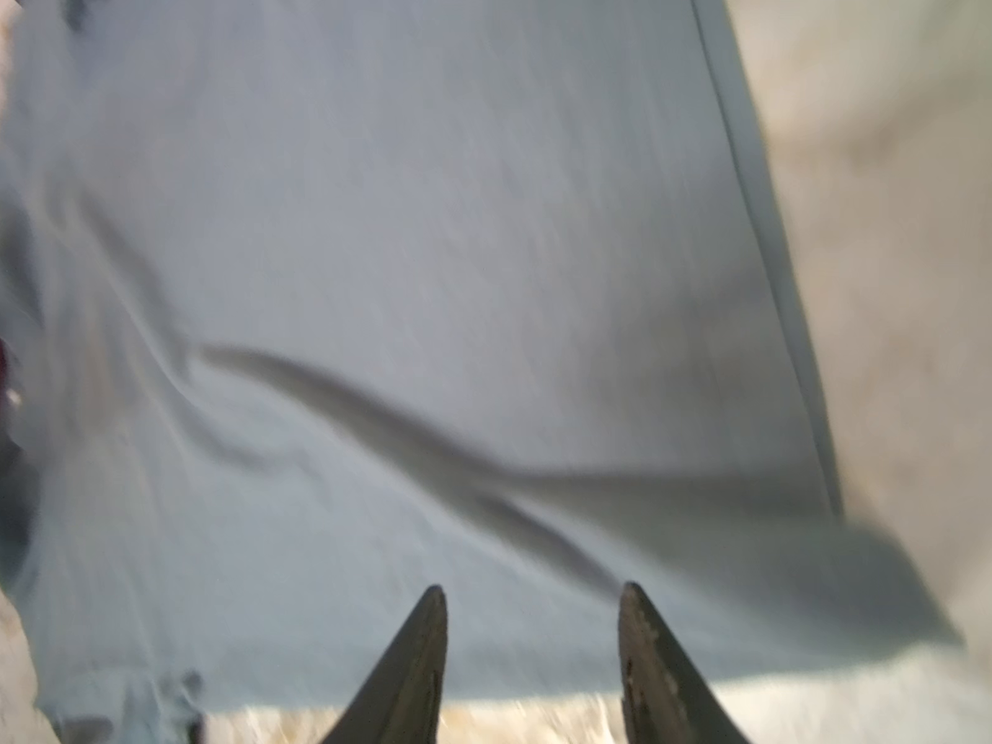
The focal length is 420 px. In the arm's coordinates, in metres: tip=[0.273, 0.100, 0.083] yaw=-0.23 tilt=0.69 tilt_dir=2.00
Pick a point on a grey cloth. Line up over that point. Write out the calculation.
Grey cloth: at (382, 292)
Going straight down, the gripper lands at: (609, 524)
Gap right in the image: about -0.106 m
Gap up in the image: about 0.089 m
Image right, in the arm's axes = (cos(yaw), sin(yaw)) = (cos(-0.23), sin(-0.23)) = (0.974, -0.228)
Image up, in the arm's axes = (-sin(yaw), cos(yaw)) = (0.228, 0.974)
Move = gap right * image right + gap up * image up = -0.106 * (0.974, -0.228) + 0.089 * (0.228, 0.974) = (-0.083, 0.111) m
Goal = tip + move = (0.273, 0.100) + (-0.083, 0.111) = (0.190, 0.211) m
Length of the move = sqrt((-0.083)^2 + 0.111^2) = 0.139 m
Lined up before the move (within 0.02 m)? 0.139 >= 0.02, so no
